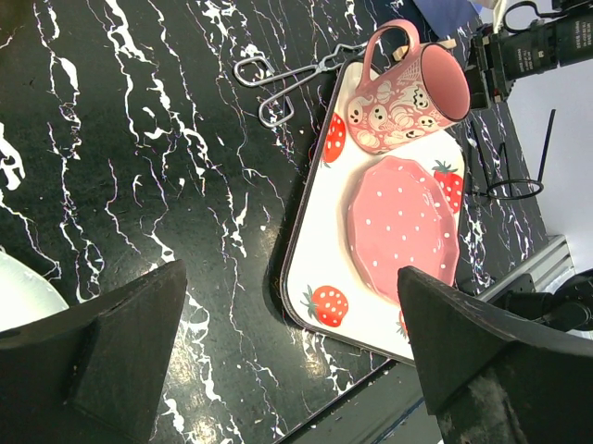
[request] Quick sanity check: pixel column 279, row 53 more than 70 cm out from the camera?
[reply] No.
[request] Nearer to camera: pixel column 451, row 255, or pixel column 222, row 273?
[reply] The closer one is pixel column 222, row 273.
[request] What's the distance from my viewpoint to pixel column 572, row 203?
[reply] Looks like 73.9 cm.
[request] Is pixel column 397, row 370 less than 70 cm away from where the picture was taken?
[reply] Yes.
